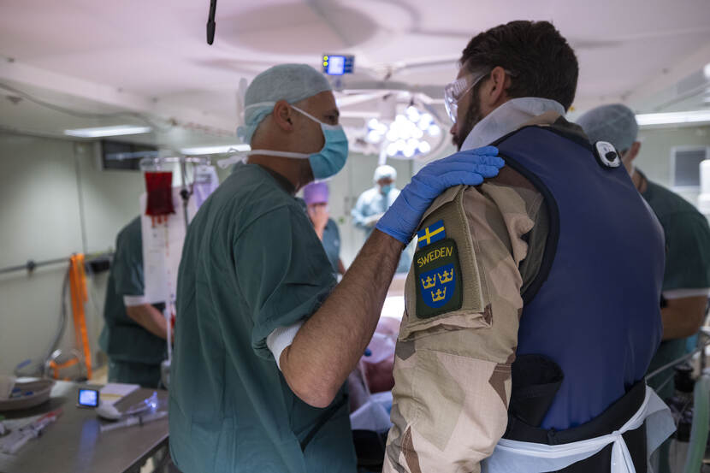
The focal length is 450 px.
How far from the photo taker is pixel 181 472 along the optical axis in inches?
49.6

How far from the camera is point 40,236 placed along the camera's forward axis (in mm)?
4348

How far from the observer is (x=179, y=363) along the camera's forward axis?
1.17m

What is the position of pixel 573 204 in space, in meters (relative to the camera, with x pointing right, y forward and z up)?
(0.37, 0.77, 0.05)

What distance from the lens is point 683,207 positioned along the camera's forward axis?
5.66ft

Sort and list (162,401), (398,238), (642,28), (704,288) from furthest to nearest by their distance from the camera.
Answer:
(642,28) → (162,401) → (704,288) → (398,238)

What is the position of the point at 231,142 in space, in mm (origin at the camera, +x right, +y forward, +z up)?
(-1499, 5516, 1141)

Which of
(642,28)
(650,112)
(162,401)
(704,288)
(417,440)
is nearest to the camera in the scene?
(417,440)

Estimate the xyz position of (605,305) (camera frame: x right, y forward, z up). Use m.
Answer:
(0.43, 0.77, -0.12)

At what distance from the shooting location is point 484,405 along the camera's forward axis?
0.72m

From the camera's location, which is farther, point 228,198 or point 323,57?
point 323,57

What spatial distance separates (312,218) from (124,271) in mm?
1657

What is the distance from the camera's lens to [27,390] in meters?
2.01

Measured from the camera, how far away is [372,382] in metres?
1.92

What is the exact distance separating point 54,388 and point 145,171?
1.11m

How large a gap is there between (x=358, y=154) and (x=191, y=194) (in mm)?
4365

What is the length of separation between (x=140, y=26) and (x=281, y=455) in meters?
2.00

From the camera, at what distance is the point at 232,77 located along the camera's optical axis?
3.12 meters

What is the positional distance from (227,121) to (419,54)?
101 inches

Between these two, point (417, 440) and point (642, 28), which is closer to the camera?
point (417, 440)

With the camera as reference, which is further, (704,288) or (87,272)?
(87,272)

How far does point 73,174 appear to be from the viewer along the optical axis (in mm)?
4723

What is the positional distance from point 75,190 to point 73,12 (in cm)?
335
